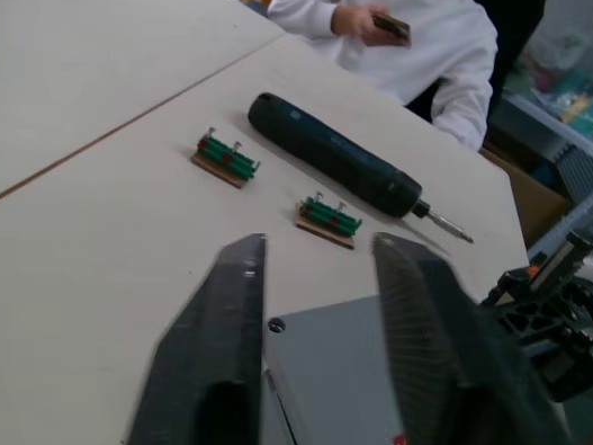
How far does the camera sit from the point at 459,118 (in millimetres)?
967

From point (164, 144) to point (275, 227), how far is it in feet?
0.332

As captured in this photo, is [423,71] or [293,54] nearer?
[293,54]

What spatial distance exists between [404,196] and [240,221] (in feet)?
0.516

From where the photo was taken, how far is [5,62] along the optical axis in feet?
0.969

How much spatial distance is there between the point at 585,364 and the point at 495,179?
17.66 inches

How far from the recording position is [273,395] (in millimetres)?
168

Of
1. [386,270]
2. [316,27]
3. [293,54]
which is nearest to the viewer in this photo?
[386,270]

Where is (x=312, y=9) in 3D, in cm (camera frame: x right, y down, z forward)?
(3.3, -43.9, 90.2)

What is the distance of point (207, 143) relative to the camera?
0.321 m

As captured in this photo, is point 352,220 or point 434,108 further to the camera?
point 434,108

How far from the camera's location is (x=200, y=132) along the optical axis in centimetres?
35.6

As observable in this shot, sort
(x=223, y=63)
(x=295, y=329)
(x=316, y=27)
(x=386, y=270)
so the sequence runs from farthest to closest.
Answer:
(x=316, y=27) > (x=223, y=63) > (x=295, y=329) > (x=386, y=270)

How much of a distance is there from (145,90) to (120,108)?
4.2cm

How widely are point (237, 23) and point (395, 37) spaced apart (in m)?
0.365

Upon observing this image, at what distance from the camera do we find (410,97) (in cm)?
102.9

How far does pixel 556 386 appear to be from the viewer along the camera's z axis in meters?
0.224

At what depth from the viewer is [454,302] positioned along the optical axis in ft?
0.236

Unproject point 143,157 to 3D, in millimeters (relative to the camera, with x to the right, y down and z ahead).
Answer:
(-105, -45, 299)

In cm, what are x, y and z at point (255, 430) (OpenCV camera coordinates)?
(-0.6, 3.1, 6.6)

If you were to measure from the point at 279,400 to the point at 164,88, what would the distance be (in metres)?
0.297

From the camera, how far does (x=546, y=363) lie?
0.225 meters

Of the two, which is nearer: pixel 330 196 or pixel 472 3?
pixel 330 196
